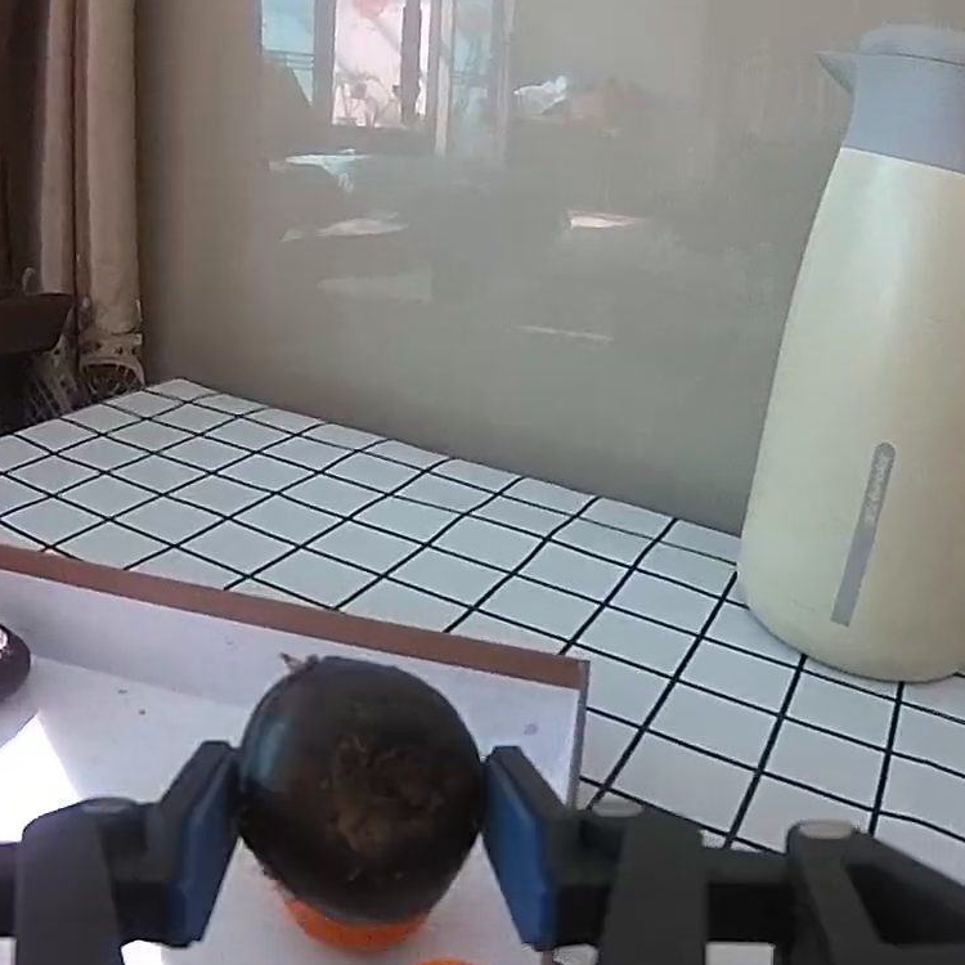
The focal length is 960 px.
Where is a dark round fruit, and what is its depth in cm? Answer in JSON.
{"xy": [362, 800], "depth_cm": 12.0}
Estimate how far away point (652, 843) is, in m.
0.086
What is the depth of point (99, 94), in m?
0.631
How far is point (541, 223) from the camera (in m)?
0.532
